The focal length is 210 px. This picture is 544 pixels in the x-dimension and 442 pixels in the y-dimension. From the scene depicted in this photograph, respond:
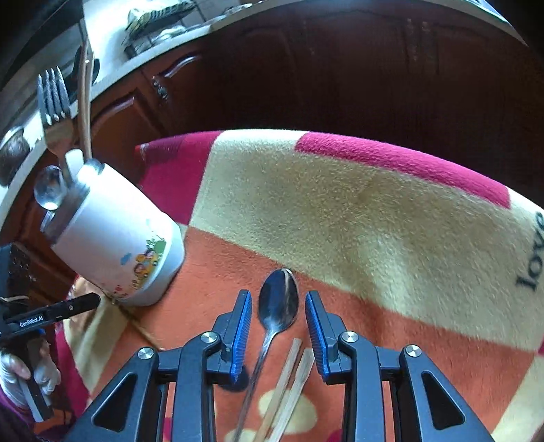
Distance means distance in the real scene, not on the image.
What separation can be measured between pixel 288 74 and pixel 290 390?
949 millimetres

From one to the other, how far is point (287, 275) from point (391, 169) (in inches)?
3.81

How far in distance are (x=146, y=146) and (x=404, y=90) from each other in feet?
2.487

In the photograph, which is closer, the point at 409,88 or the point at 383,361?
the point at 383,361

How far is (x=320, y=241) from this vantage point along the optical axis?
0.460 ft

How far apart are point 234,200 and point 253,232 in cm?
3.5

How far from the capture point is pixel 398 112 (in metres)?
0.599

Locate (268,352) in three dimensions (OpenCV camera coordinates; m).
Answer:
(-0.003, 0.086, 0.121)

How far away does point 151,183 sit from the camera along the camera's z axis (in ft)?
0.921

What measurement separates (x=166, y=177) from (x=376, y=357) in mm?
284

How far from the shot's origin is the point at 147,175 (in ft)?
0.974

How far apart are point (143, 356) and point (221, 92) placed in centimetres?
105.1

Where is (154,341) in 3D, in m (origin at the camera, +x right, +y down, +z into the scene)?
(-0.108, 0.105, 0.148)

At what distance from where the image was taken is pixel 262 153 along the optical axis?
0.169m

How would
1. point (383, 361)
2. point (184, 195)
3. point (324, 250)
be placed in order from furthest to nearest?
1. point (184, 195)
2. point (324, 250)
3. point (383, 361)

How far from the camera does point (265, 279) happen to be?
0.152 m

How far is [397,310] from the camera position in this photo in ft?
0.330

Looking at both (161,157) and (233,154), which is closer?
(233,154)

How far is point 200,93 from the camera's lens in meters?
0.773

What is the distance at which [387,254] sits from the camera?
0.113 metres

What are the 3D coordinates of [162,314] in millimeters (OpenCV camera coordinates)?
(-101, 83, 163)

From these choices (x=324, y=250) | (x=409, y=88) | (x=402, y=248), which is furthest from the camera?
(x=409, y=88)

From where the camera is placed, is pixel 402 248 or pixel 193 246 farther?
pixel 193 246
